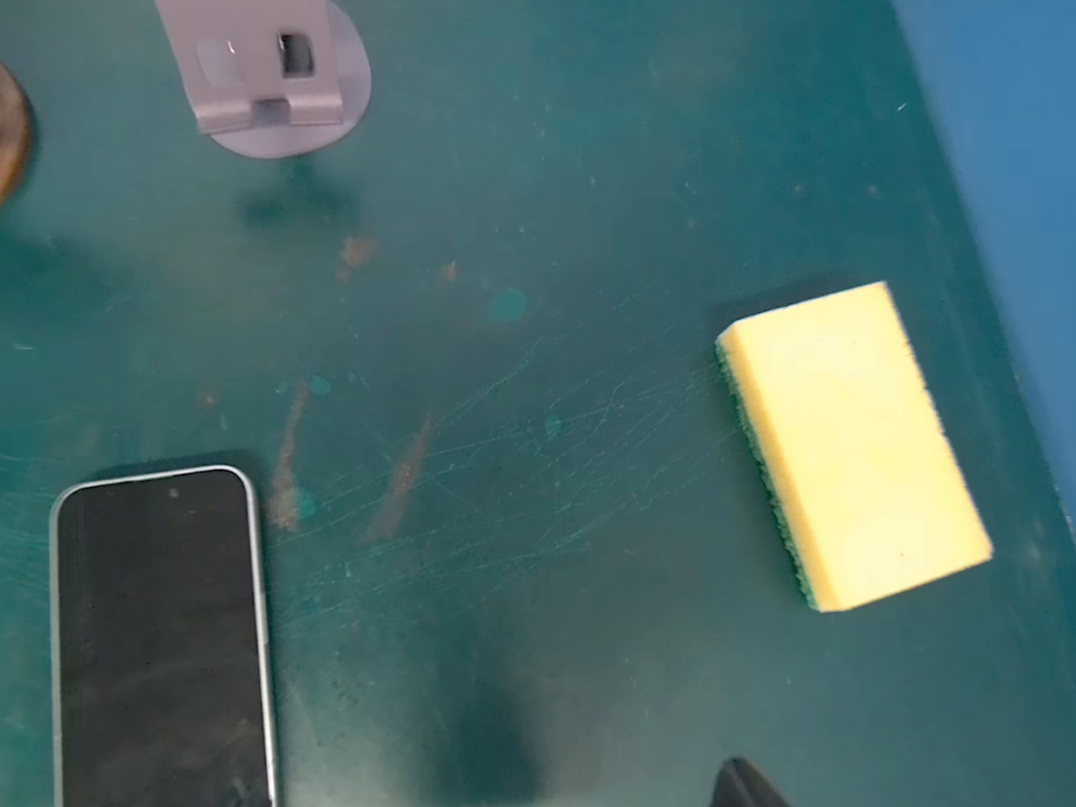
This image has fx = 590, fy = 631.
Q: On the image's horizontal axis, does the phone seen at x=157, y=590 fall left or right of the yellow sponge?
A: left
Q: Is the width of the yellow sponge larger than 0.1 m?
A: no
